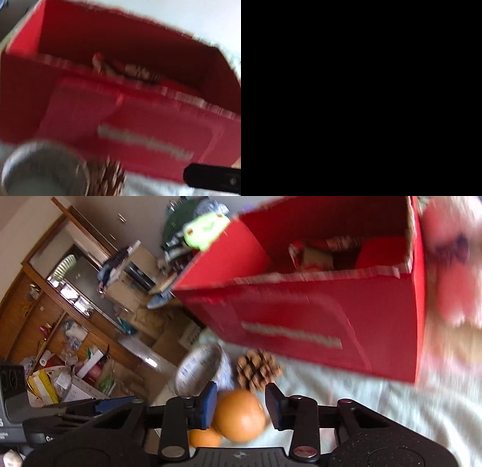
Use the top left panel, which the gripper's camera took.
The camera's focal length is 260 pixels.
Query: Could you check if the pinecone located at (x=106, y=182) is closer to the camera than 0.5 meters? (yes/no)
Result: Yes
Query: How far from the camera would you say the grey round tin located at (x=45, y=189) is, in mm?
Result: Maybe 255 millimeters.
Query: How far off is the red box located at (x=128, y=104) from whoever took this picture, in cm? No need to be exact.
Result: Depth: 26 centimeters.
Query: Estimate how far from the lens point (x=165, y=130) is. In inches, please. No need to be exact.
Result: Maybe 11 inches.
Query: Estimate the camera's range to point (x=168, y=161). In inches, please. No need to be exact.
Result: 12 inches.
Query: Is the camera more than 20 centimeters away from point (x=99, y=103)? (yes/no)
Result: Yes
